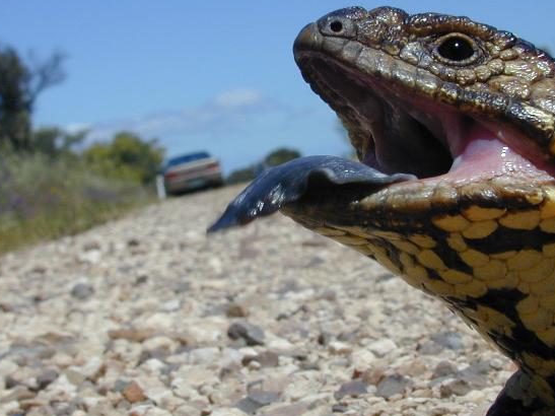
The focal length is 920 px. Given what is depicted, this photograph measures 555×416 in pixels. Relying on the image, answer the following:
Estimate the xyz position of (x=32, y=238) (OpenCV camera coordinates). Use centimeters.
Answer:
(-353, 45, 1324)

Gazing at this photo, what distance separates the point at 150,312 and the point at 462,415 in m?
3.26

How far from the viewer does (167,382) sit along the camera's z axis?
4.33 m

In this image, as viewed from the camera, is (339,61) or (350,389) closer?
(339,61)

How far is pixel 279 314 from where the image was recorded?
552cm

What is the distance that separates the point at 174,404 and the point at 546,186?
2.46 metres

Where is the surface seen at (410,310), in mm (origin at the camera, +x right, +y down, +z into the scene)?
(740, 573, 5101)

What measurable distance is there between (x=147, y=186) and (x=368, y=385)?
100 feet

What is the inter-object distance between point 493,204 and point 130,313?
15.1 feet

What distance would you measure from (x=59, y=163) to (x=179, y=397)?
17.8 m

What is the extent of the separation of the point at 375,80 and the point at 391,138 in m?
0.23

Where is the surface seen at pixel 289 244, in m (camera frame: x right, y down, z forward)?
(0.12, 0.35, 8.82)

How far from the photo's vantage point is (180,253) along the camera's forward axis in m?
9.42

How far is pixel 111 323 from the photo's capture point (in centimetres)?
580

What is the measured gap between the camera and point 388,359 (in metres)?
4.20

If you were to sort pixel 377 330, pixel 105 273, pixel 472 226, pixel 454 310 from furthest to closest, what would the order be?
pixel 105 273
pixel 377 330
pixel 454 310
pixel 472 226

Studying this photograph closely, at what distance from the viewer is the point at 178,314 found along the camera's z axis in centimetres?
591

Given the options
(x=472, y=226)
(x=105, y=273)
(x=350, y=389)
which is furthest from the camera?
(x=105, y=273)

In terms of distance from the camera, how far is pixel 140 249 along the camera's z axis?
33.2ft

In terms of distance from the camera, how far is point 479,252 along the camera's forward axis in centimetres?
191

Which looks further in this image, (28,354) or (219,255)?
(219,255)

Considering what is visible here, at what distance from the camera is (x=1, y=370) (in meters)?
4.71

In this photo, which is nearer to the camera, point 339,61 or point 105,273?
point 339,61
